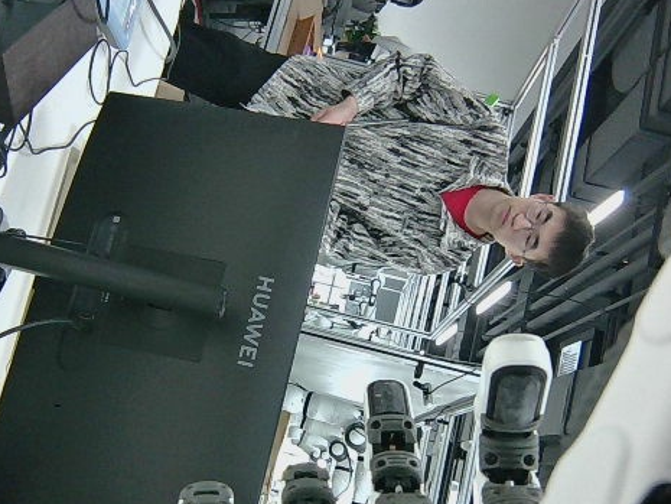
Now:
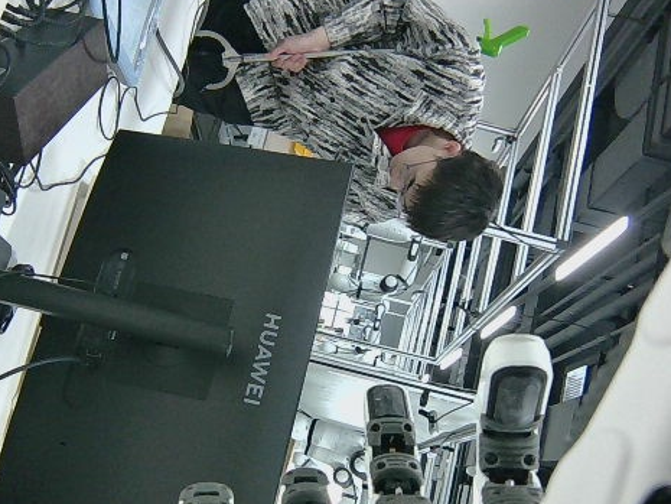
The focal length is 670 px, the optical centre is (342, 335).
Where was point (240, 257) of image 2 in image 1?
[232, 220]
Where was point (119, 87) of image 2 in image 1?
[109, 50]
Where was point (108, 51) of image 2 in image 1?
[98, 11]
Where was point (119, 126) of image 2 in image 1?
[109, 89]
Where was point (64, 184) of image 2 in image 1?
[55, 148]
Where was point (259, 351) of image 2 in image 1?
[251, 314]
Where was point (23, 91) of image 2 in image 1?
[12, 49]
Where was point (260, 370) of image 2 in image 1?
[253, 332]
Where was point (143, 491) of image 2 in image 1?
[137, 452]
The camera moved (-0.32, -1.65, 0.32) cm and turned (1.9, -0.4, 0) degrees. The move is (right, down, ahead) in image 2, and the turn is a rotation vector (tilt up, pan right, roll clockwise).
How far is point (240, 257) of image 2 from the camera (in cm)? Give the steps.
Match in image 1: (232, 220)
Lens distortion: small
Without the rotation = (232, 220) rotated by (-1.9, 0.4, 0) degrees = (237, 243)
Shift in y = 243 - 257 = -14 px
Pixels from centre = 243 - 335 = -92 px
Depth = (focal length × move down - pixels from centre × move ahead) / shift = (670 × (-1.65) - (-92) × 0.32) / (-14) = (-1105.5 - (-29.44)) / (-14) = -1076.06 / (-14) = 76.9 cm
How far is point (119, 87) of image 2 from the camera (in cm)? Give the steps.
Match in image 1: (109, 50)
Lens distortion: small
Without the rotation = (109, 50) rotated by (-1.9, 0.4, 0) degrees = (117, 77)
Shift in y = 77 - 87 = -10 px
Pixels from centre = 77 - 335 = -258 px
Depth = (focal length × move down - pixels from centre × move ahead) / shift = (670 × (-1.65) - (-258) × 0.32) / (-10) = (-1105.5 - (-82.56)) / (-10) = -1022.94 / (-10) = 102.3 cm
